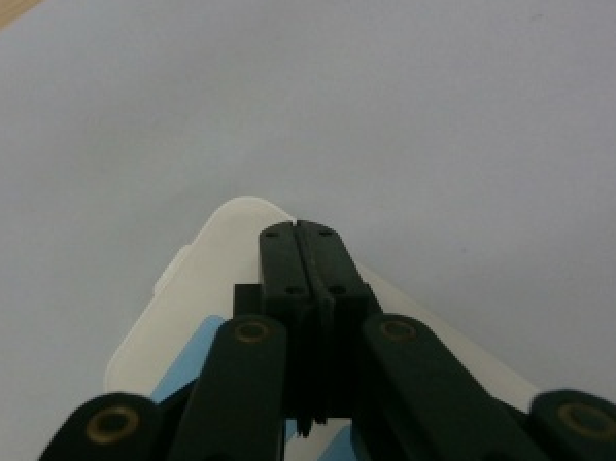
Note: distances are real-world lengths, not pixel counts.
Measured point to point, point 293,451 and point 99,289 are 9 cm apart.
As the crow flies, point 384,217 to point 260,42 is 7 cm.
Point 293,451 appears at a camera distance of 10 cm.
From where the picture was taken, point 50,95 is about 16 cm away.
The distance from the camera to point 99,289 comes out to 15 cm.
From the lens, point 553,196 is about 14 cm away.
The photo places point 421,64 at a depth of 14 cm.
